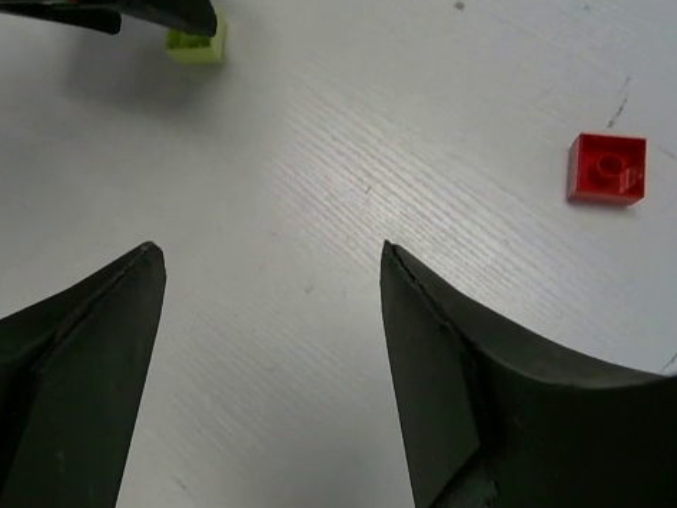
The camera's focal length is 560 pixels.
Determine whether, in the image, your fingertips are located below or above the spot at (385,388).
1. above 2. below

1.

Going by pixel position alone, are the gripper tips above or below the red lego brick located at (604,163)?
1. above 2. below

2.

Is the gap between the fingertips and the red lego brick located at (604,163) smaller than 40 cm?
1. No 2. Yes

2.

